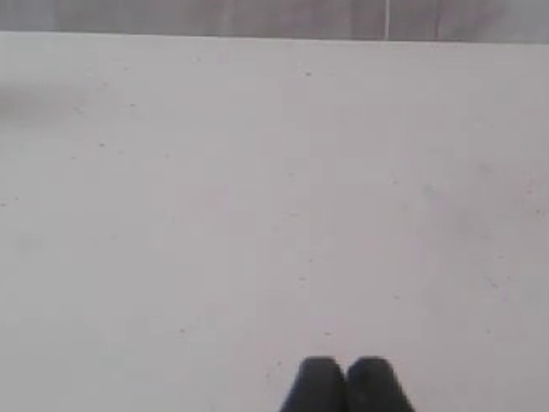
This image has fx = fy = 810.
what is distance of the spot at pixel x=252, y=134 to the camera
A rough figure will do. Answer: About 57 cm from the camera.
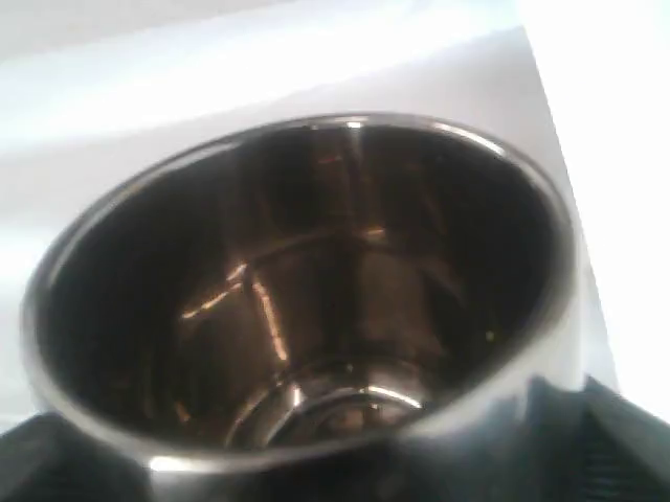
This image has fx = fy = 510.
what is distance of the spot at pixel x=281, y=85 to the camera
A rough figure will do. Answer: About 49 cm from the camera.
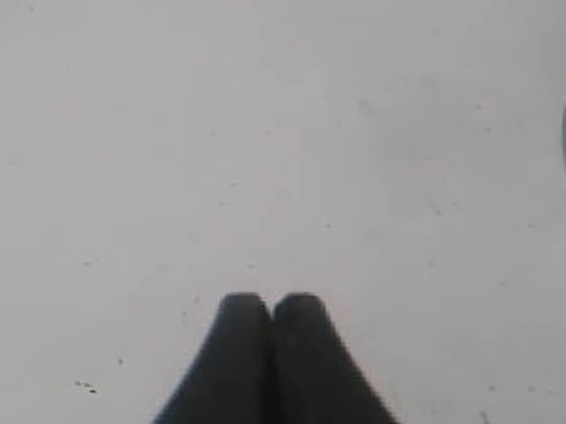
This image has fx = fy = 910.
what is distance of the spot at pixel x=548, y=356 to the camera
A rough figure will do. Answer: About 36 cm from the camera.
